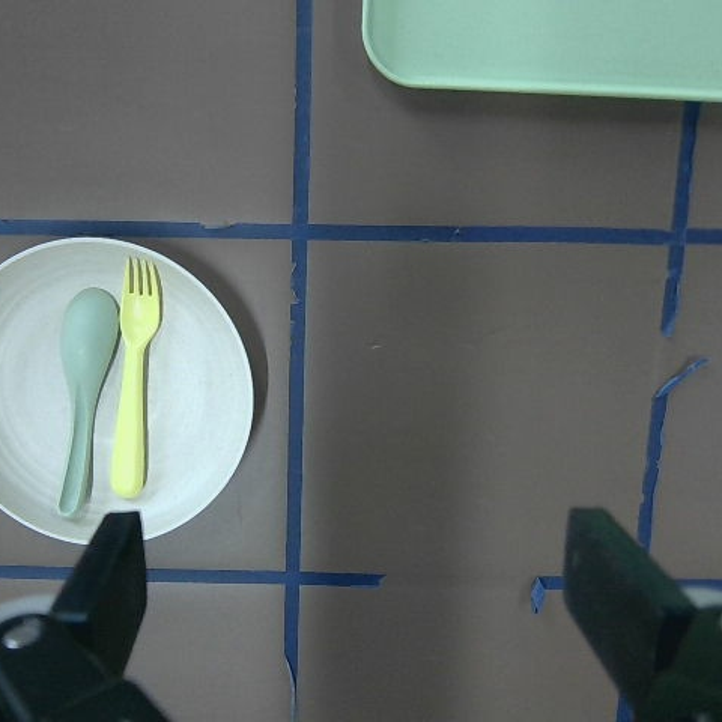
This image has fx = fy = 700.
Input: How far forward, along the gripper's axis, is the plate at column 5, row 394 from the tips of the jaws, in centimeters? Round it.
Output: 30
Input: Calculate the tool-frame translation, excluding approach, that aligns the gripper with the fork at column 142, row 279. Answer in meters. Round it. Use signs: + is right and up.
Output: -0.12, 0.03
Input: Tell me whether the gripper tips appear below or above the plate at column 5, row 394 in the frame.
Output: Below.
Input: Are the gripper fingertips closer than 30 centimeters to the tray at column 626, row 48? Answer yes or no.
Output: No.
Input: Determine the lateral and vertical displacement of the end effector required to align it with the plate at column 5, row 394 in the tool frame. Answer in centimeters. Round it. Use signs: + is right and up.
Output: -22, -5
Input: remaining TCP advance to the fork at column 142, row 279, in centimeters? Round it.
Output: 29
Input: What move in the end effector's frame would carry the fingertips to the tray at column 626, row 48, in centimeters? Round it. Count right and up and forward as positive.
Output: 18, 17, 31
